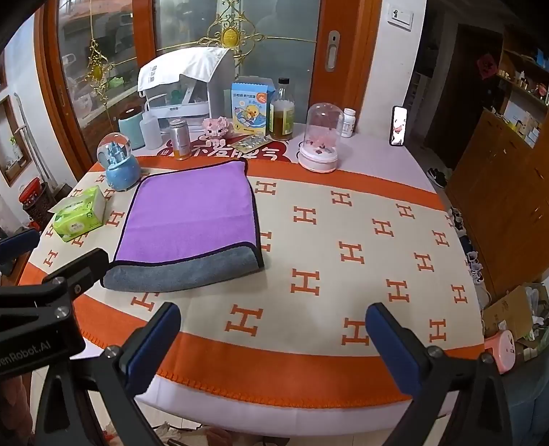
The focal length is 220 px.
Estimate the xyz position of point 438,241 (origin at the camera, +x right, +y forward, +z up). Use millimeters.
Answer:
(398, 427, -38)

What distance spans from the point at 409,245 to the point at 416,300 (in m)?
0.131

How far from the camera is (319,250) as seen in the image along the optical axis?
395 millimetres

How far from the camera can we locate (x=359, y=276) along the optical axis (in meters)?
0.363

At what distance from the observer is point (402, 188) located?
55.1 cm

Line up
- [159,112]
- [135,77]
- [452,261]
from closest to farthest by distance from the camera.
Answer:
[452,261] → [159,112] → [135,77]

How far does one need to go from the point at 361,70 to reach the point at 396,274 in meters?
0.670

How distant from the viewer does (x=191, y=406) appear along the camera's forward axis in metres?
0.207

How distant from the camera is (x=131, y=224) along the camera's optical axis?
1.331ft

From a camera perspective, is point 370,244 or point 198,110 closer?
point 370,244

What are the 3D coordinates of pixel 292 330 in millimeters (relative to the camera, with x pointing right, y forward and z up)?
(27, 297, -157)

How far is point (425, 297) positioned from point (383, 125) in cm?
67.1

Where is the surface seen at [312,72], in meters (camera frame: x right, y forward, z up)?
(0.135, 0.646, 0.540)

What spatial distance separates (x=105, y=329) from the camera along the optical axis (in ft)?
0.854

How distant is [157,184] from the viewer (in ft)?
1.610

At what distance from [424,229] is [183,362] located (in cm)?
56.8

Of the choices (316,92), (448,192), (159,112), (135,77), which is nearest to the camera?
(159,112)

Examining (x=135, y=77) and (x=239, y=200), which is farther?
(x=135, y=77)

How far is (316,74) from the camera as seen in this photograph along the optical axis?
64.9cm

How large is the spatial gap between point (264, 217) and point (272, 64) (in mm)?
611

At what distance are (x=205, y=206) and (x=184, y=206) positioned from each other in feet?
0.150

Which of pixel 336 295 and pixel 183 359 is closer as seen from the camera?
pixel 183 359

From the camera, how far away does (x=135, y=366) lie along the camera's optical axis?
0.199ft
